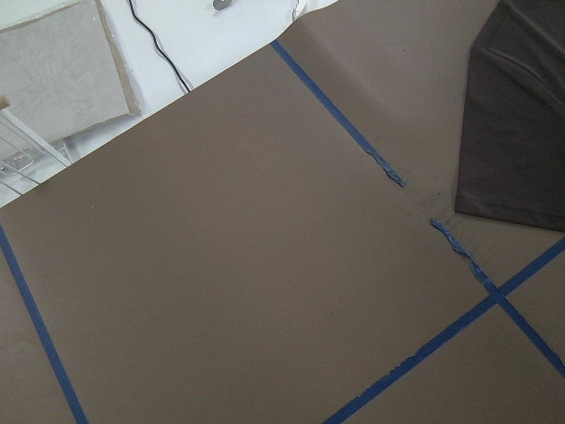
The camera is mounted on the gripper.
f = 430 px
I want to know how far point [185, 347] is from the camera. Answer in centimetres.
44.2 cm
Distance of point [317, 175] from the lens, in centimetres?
49.3 cm
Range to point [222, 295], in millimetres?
457 mm
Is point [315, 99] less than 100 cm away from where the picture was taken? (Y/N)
Y
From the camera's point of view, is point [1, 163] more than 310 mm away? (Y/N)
Y
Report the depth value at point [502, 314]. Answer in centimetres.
42.1 cm
